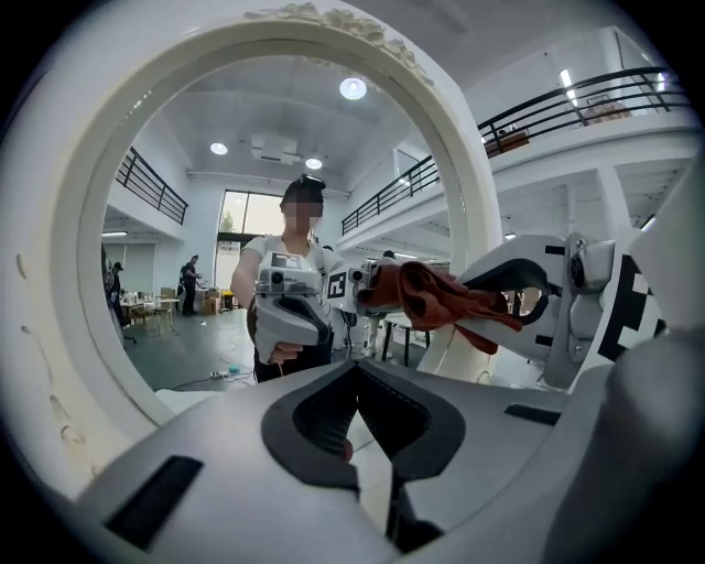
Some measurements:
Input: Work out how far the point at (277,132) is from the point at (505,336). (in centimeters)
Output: 573.4
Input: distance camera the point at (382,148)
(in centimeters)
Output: 381.3
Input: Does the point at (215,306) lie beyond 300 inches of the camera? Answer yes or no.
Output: No.
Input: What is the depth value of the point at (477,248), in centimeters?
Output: 21.1
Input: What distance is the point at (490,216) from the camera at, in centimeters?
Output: 20.6
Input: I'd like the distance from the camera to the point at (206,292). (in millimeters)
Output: 4409
